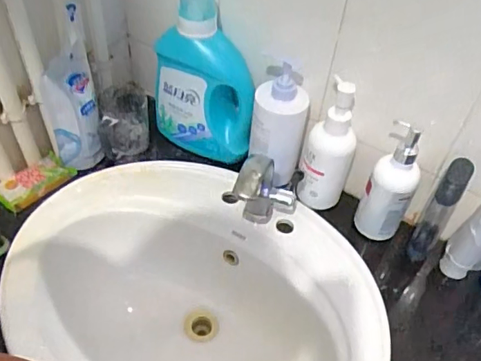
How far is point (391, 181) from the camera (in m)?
0.702
